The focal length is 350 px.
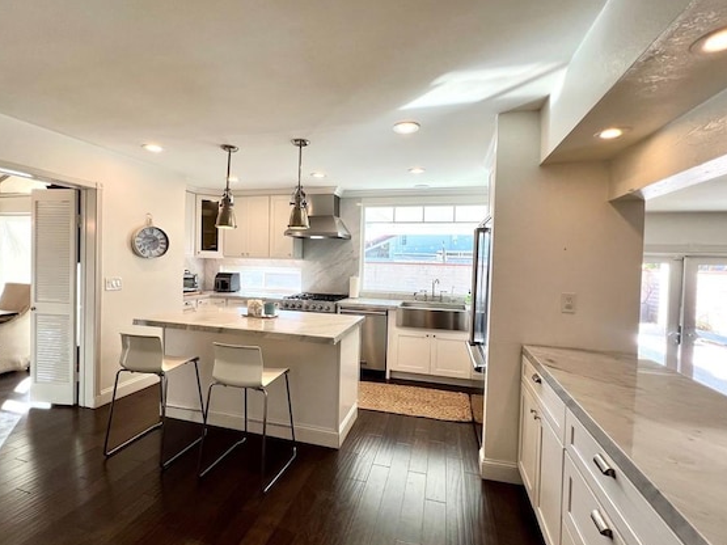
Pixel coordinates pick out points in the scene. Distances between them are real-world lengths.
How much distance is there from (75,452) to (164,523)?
3.81 ft

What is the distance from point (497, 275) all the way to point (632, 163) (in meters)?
0.91

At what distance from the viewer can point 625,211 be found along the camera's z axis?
2142 mm

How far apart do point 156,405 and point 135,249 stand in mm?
1555

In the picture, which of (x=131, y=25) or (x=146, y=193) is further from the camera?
(x=146, y=193)

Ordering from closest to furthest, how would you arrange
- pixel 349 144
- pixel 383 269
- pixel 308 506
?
pixel 308 506, pixel 349 144, pixel 383 269

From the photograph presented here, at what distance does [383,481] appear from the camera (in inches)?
89.0

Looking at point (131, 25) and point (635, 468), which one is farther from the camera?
point (131, 25)

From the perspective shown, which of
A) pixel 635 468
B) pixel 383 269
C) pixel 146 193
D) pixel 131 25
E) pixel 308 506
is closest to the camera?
pixel 635 468

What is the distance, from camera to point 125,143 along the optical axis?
9.76 ft

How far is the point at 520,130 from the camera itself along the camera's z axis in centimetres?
224

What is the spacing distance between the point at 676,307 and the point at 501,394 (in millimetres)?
3125

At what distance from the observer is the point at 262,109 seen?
2.22 metres

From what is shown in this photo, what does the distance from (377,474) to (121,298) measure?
2908 millimetres

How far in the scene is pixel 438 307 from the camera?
13.7 feet

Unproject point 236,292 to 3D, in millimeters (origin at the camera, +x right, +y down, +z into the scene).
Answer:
(-1932, 306, 5172)

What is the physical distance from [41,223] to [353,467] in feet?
11.5

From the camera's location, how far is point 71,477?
2.14 m

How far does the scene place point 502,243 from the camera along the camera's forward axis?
7.52 feet

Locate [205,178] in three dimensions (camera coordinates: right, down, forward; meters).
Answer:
(-2.02, -1.19, 4.32)

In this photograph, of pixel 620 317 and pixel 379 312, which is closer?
pixel 620 317

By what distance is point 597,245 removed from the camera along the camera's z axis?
218 centimetres

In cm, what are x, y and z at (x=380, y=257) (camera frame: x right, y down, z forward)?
(23, -22, 499)
